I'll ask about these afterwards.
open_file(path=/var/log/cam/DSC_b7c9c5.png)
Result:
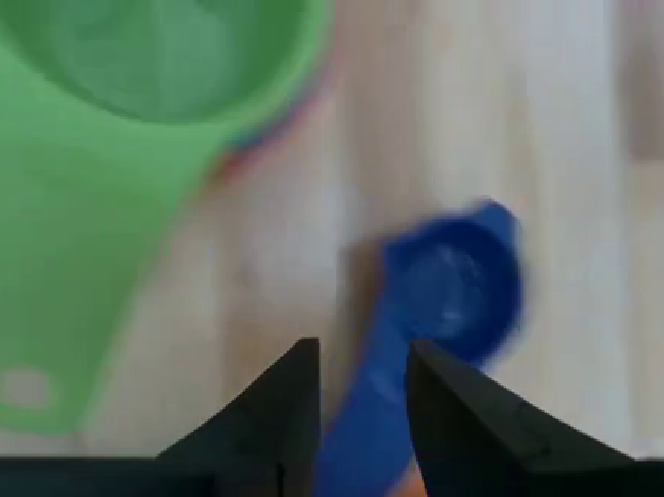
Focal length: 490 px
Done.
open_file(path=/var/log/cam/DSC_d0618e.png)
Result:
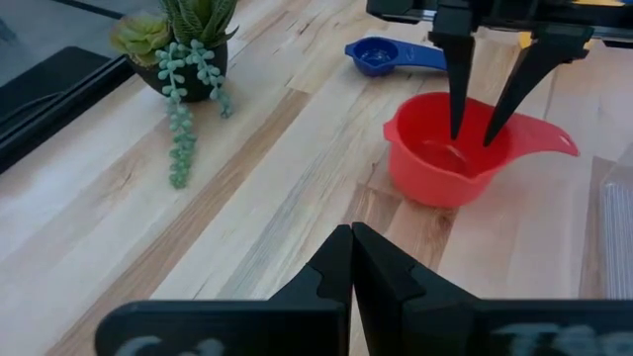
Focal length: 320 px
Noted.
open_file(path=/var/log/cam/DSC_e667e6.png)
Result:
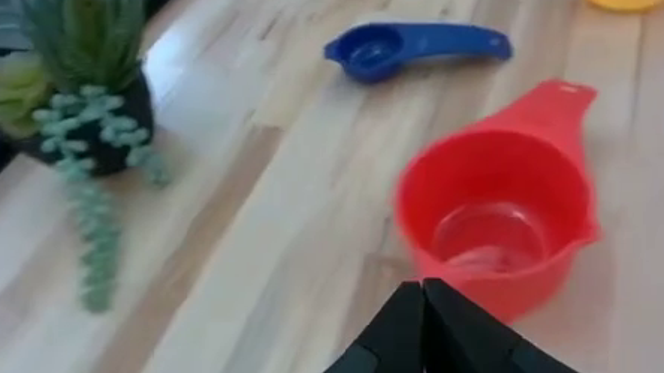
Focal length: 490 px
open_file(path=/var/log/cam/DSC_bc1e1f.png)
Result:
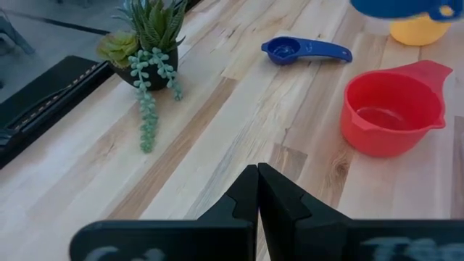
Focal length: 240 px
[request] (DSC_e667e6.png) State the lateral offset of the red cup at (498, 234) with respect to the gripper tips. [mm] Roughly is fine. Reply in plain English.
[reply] 52 mm to the right.
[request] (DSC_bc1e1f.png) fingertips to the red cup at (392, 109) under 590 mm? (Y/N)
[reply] Y
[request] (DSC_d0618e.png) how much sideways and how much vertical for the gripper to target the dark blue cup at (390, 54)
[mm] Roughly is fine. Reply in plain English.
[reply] Go 67 mm to the right and 67 mm up.
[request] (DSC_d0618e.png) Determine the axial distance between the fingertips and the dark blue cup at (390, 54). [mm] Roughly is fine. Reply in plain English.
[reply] 286 mm ahead.
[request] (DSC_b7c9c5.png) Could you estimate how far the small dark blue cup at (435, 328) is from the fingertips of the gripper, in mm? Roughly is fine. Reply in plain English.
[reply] 67 mm from the fingertips.
